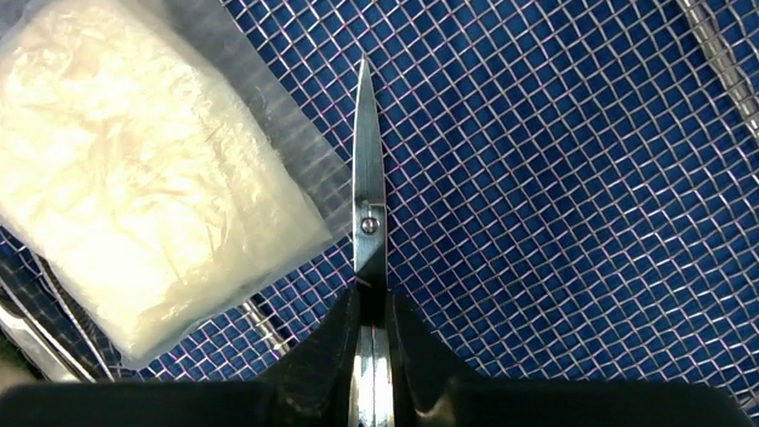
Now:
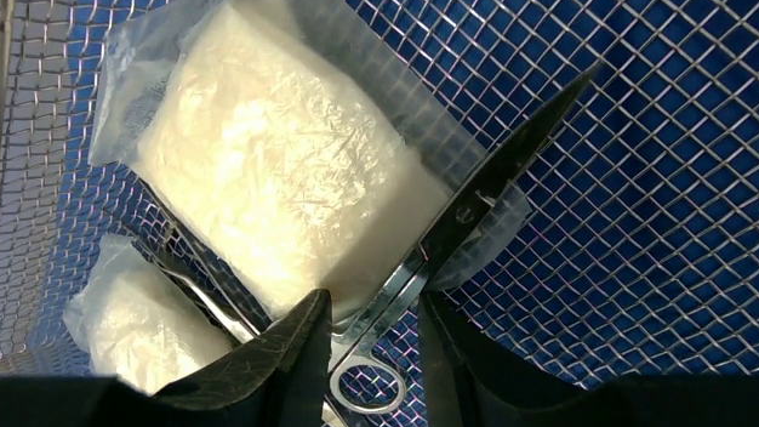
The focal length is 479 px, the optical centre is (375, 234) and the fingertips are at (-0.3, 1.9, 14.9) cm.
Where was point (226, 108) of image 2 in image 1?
[78, 82]
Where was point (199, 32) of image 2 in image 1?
out of view
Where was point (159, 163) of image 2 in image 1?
out of view
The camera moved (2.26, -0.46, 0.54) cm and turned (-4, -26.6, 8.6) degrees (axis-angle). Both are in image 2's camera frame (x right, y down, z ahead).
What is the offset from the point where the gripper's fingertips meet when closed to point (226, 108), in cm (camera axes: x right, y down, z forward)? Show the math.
In image 1: (78, 82)
Lens distortion: small
Corrected for the turn = (78, 82) rotated by (4, 26.6, -8.6) degrees = (310, 96)
Shift in x = 310 - 226 = 84 px
Pixels from centre = 310 - 375 = -65 px
Depth = (focal length * move right - pixels from centre * move ahead) / shift = (479 * 2.26 - (-65) * 0.54) / 84 = (1082.54 - (-35.1)) / 84 = 1117.64 / 84 = 13.3 cm
Right of the camera = (x - centre x) * depth / focal length = (226 - 375) * 13.3 / 479 = -4.1 cm
Down from the camera = (y - centre y) * depth / focal length = (108 - 234) * 13.3 / 479 = -3.5 cm
From the fingertips = (right, down, depth) - fingertips = (-4.1, -3.5, 13.3) - (-0.3, 1.9, 14.9) = (-3.8, -5.4, -1.6) cm
Is that point where the fingertips would close? no
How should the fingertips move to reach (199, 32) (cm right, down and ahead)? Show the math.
In image 1: out of view, so can't triangulate
Estimated depth ~ 13.4 cm
Right of the camera = (x - centre x) * depth / focal length = (199 - 375) * 13.4 / 479 = -4.9 cm
Down from the camera = (y - centre y) * depth / focal length = (32 - 234) * 13.4 / 479 = -5.7 cm
From the fingertips = (right, down, depth) - fingertips = (-4.9, -5.7, 13.4) - (-0.3, 1.9, 14.9) = (-4.6, -7.6, -1.5) cm
Is that point where the fingertips would close? no
